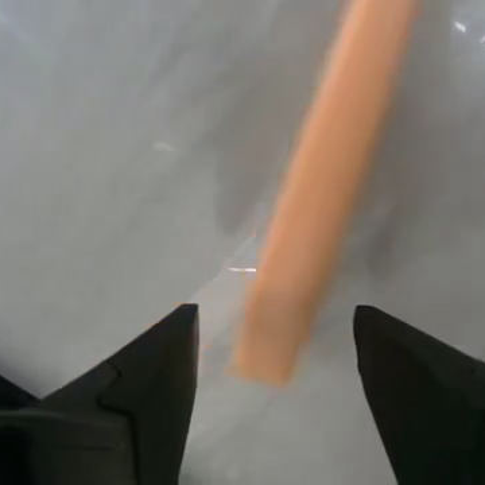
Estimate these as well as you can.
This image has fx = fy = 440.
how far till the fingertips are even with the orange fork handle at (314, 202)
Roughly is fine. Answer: Approx. 0.01 meters.
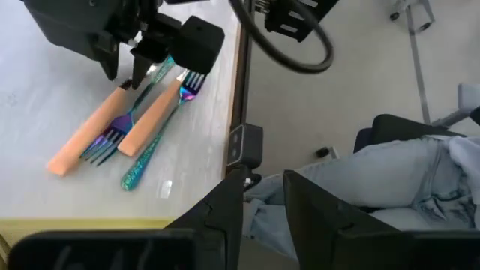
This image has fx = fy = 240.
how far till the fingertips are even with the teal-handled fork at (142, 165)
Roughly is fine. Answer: Approx. 0.14 meters.
